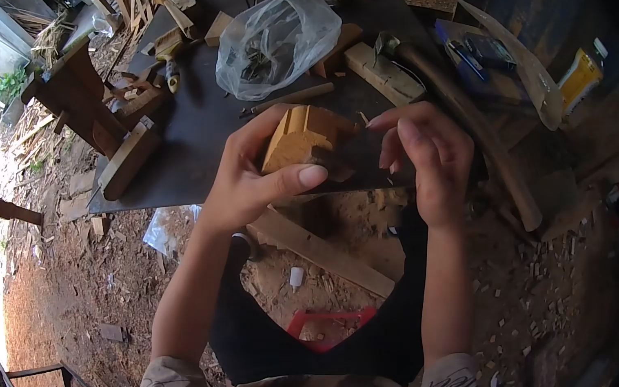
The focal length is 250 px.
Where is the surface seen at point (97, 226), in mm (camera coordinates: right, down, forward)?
(-1352, 204, 1187)

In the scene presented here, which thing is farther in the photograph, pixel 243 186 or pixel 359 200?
pixel 359 200

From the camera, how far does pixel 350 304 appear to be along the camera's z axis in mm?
983

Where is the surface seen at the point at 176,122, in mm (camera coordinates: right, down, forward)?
(-189, -105, 318)

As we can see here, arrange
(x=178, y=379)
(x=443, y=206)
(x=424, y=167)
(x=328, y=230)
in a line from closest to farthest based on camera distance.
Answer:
1. (x=424, y=167)
2. (x=443, y=206)
3. (x=178, y=379)
4. (x=328, y=230)

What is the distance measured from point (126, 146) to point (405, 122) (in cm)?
33.5

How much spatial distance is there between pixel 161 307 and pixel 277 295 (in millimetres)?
853

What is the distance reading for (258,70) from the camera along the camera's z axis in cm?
32.4

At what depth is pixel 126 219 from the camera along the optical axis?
1.20 m

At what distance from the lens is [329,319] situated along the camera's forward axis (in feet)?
3.15

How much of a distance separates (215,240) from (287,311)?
898 mm

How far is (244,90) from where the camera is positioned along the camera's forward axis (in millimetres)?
303

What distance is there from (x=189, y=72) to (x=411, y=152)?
0.36 metres

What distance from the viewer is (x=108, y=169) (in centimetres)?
26.7

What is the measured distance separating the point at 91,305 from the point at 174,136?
5.431ft

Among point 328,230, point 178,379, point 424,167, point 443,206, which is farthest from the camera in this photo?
point 328,230

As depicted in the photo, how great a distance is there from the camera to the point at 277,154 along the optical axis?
18.0 cm

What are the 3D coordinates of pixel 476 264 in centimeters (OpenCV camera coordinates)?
(76.1, 30.3, 91.2)

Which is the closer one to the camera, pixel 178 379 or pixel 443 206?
pixel 443 206

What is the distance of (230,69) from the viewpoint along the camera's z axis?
0.29m

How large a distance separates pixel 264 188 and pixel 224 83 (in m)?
0.19

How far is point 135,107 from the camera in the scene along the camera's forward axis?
0.30 m
